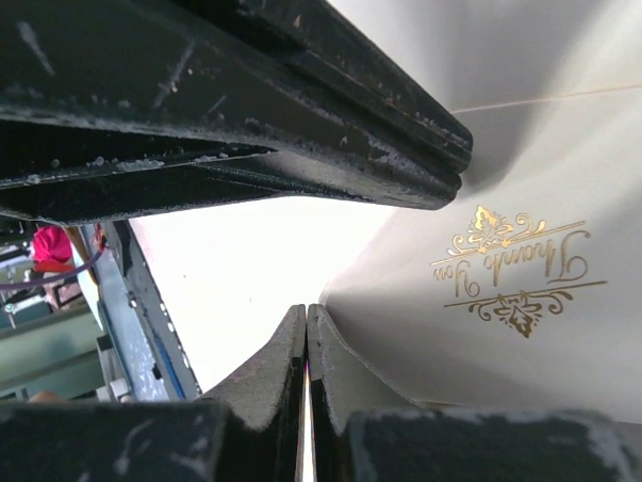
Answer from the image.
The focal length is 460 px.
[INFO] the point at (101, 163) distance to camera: 6.7 cm.
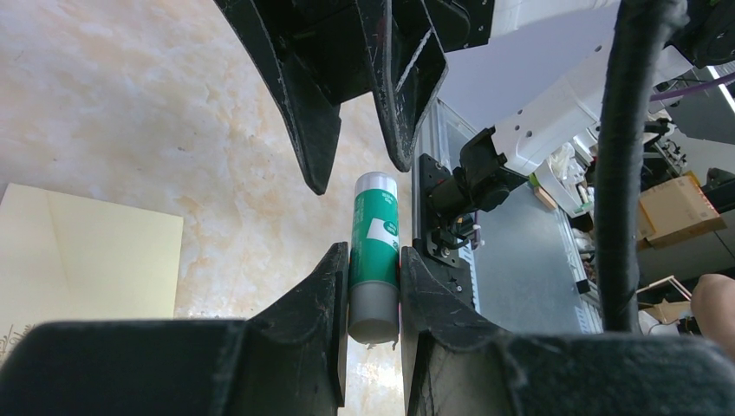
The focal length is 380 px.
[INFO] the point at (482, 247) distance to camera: 63.5 cm.
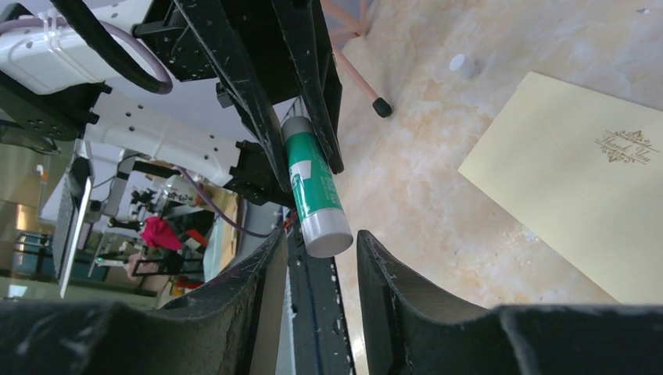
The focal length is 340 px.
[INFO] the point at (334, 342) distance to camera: 42.3 cm.
